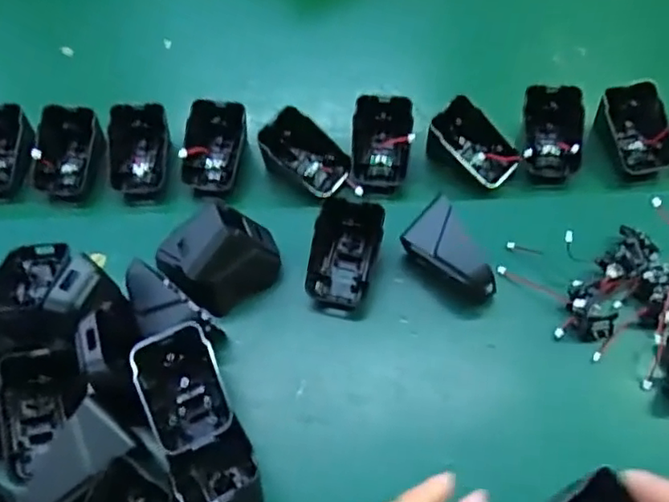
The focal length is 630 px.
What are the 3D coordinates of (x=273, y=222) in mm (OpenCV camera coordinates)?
(-46, -22, 477)

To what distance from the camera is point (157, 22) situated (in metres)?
0.824

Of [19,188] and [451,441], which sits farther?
[19,188]

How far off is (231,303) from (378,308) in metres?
0.099

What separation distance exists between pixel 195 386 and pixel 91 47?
626 millimetres

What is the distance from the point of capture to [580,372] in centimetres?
39.0

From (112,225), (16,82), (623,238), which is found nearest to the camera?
(623,238)

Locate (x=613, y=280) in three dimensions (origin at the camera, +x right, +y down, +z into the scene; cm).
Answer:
(18.1, 1.9, 40.3)

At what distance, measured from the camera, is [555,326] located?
0.402 metres

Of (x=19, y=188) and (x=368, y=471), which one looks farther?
(x=19, y=188)

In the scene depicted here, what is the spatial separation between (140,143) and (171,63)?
0.427 metres

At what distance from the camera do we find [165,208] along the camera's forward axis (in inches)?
19.17

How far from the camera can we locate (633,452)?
0.365 meters

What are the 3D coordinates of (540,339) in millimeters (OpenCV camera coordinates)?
(134, 57, 402)

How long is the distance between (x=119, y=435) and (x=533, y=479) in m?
0.240

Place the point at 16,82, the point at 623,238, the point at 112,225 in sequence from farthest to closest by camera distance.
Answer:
1. the point at 16,82
2. the point at 112,225
3. the point at 623,238

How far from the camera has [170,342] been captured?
1.219 feet

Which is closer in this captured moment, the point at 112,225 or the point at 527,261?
the point at 527,261

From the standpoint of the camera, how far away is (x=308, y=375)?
15.74 inches

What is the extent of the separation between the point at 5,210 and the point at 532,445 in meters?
0.415

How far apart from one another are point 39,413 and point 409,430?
0.713 ft

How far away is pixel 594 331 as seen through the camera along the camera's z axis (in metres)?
0.391

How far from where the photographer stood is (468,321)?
41.6 cm
